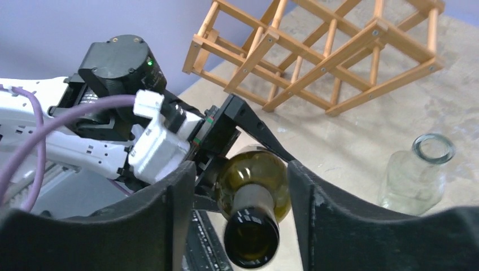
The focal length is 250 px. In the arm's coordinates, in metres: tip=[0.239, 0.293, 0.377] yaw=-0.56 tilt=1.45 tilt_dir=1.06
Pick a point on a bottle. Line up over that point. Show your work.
Bottle: pixel (252, 189)
Spot straight below the gripper: (269, 193)
Offset right in the image ≈ -0.002 m
Offset up in the image ≈ -0.008 m
Image right, in the arm's axes = (cos(yaw), sin(yaw)) = (cos(-0.56), sin(-0.56)) = (0.847, -0.531)
Image up, in the arm's axes = (-sin(yaw), cos(yaw)) = (0.531, 0.847)
Move = offset right × image right + offset up × image up = -0.002 × (0.847, -0.531) + (-0.008) × (0.531, 0.847) = (-0.006, -0.006) m
Goal = tip + move = (0.239, 0.293) + (-0.006, -0.006) = (0.233, 0.287) m
Length of the move = √((-0.006)² + (-0.006)²) = 0.008 m
Already lined up (within 0.02 m)? 0.008 < 0.02, so yes
